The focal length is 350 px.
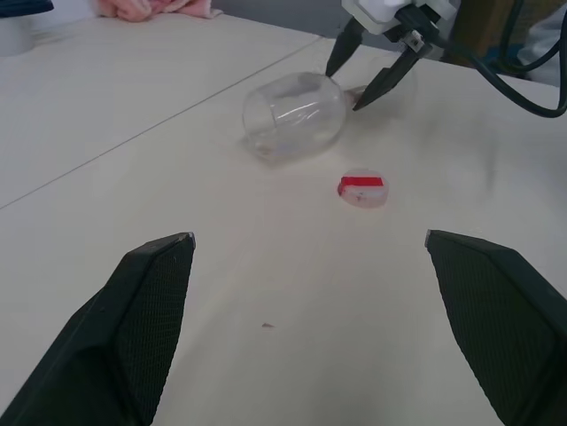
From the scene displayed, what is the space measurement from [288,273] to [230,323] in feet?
0.159

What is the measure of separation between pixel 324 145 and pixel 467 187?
130 millimetres

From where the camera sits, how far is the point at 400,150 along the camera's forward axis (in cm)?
33.3

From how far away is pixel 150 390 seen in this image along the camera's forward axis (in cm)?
6.9

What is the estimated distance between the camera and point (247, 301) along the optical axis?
207 mm

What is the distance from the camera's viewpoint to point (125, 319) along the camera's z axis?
0.200 ft

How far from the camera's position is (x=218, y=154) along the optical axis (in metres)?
0.322

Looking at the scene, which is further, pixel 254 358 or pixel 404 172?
pixel 404 172

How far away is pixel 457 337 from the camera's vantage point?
0.086 meters

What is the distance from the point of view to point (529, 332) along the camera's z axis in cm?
6.3

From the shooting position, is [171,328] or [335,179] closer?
[171,328]

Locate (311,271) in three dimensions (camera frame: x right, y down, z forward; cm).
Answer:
(1.7, 3.7, 22.5)

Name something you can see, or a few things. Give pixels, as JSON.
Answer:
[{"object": "glass", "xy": [292, 113]}]

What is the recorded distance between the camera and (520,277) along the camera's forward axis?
6.8 cm

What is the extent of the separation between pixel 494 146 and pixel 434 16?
0.511ft

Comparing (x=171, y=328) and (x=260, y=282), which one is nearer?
(x=171, y=328)

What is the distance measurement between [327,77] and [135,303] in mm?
274

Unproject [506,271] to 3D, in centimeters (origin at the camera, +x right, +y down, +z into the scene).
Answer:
(4.4, 1.2, 7.0)
